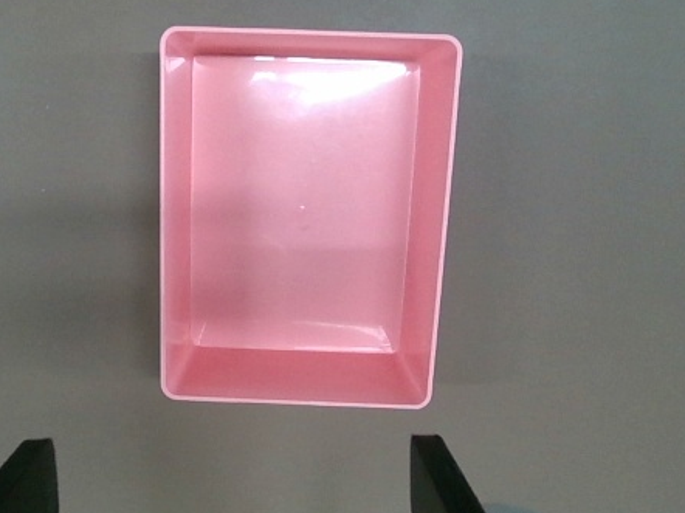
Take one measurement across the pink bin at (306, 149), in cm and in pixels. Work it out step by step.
Actual size ≈ 32.3 cm
Opposite edges: (298, 402), (312, 31)
Apparent size = √((312 - 298)² + (402 - 31)²) = 371 px
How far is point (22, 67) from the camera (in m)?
0.580
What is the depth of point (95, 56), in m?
0.577
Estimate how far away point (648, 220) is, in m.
0.595
